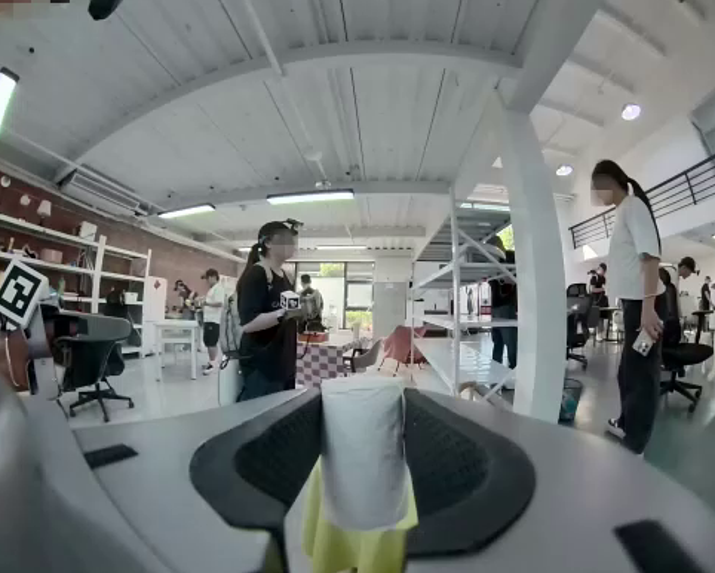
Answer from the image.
Checking: how far is pixel (493, 147) from my camera right now? roughly 5.8ft
I want to know how far pixel (545, 254) is from the camera. roughly 3.9ft
What's the camera depth reading for pixel (229, 334)? roughly 3.9ft
Given 7ft, is pixel (264, 379) nearer the camera than that? Yes or no? yes
Give me the range from the camera to the white pillar seen at (536, 273). roughly 3.9ft
depth of pixel (203, 165) roughly 8.4ft
how far away is pixel (291, 193) from the white pillar seen at (536, 273) roughly 9.3ft
Which is closer to where the photo was taken from, pixel (346, 106) or pixel (291, 193)? pixel (346, 106)
